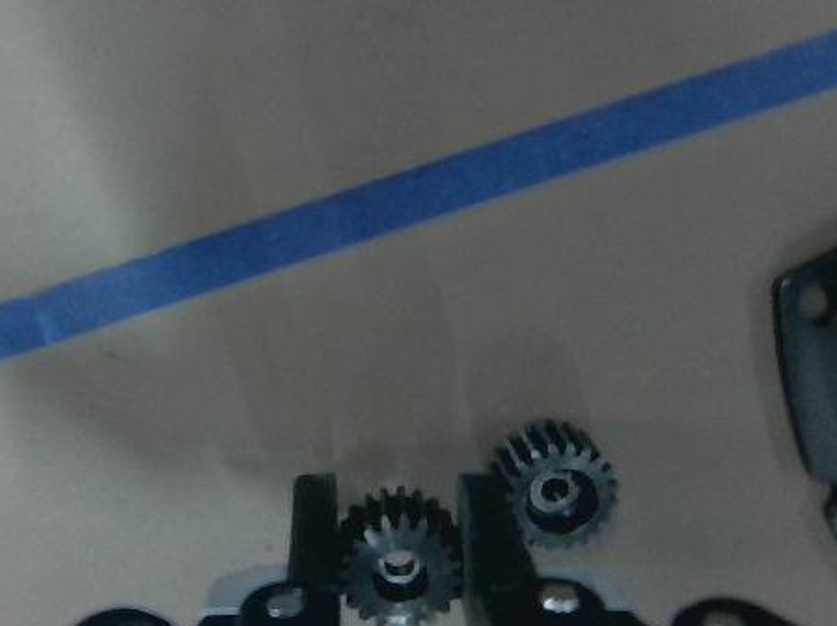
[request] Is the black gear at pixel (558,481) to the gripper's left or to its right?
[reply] right
